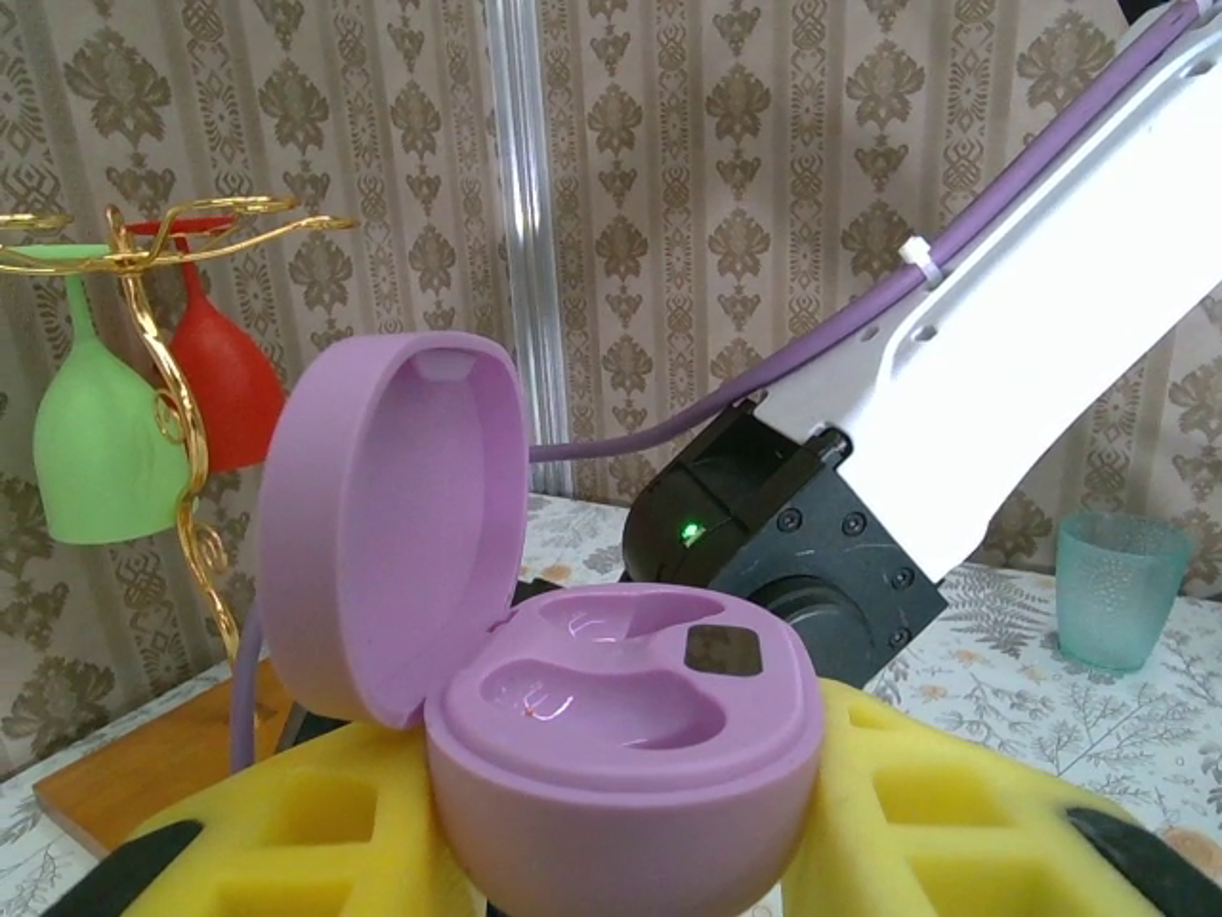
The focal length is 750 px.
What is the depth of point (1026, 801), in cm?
6.3
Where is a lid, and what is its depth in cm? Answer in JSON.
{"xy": [392, 516], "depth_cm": 8.3}
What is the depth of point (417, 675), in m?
0.077
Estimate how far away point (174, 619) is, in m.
0.581
